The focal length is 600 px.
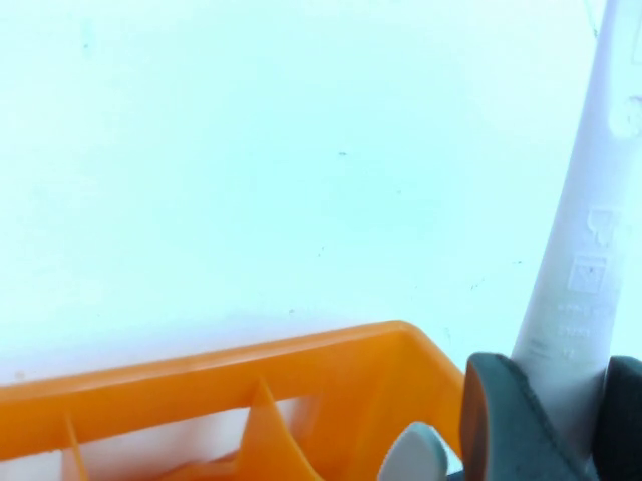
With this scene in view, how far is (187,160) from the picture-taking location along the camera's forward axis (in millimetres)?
212

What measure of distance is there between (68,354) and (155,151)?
8.2cm

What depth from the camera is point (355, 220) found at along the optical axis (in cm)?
26.3

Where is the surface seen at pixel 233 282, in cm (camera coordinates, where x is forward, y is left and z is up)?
(24.6, 3.4, -1.4)

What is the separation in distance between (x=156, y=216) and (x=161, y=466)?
10.2cm

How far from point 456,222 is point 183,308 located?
13.9 centimetres

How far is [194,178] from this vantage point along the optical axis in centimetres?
21.6

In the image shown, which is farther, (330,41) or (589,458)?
(330,41)

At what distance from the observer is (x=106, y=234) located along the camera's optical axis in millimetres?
210

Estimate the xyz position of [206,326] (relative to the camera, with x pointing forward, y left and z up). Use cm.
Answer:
(24.9, 4.6, -3.2)

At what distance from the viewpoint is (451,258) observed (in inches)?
12.10

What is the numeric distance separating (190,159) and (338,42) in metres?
0.068

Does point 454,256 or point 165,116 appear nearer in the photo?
point 165,116

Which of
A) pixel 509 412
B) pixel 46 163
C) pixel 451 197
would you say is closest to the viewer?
pixel 509 412

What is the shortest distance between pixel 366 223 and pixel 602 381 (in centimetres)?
17.2

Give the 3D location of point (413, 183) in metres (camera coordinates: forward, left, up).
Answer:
(0.270, -0.043, 0.029)

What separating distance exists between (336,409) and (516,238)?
0.457 feet

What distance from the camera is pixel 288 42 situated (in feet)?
0.685

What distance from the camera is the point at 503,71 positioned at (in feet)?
0.866

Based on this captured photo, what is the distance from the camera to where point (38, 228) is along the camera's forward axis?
19.8cm

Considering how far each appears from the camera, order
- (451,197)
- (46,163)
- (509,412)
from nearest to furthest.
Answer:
(509,412) → (46,163) → (451,197)

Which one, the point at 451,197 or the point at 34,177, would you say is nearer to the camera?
the point at 34,177

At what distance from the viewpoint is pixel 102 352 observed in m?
0.230
